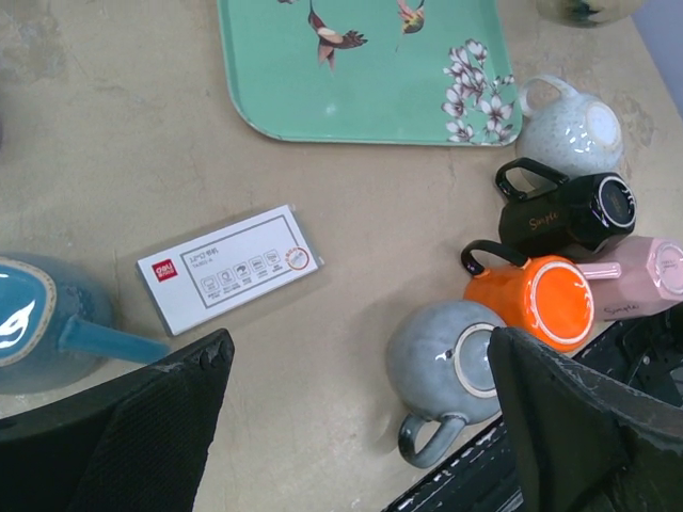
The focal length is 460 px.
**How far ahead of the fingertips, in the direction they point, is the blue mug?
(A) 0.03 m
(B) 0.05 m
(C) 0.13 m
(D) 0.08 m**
(A)

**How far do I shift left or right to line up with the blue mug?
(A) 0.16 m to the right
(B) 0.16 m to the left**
(B)

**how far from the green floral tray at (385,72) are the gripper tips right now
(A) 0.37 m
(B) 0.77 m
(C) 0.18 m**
(A)

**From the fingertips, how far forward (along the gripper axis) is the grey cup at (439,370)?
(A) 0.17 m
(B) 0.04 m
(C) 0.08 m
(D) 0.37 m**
(C)

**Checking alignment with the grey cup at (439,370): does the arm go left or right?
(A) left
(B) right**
(B)

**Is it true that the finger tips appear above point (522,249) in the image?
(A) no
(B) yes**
(A)

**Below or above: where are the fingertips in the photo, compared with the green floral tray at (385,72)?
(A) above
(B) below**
(B)

